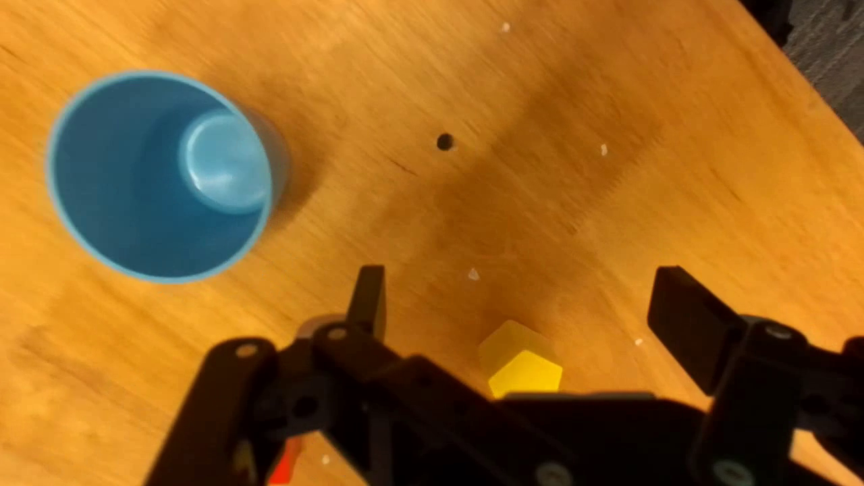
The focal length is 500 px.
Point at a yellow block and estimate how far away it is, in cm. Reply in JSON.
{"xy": [520, 368], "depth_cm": 26.8}
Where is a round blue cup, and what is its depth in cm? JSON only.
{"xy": [169, 160], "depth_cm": 24.7}
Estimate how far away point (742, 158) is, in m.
0.283
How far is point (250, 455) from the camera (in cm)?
8.0
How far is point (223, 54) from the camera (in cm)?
25.5
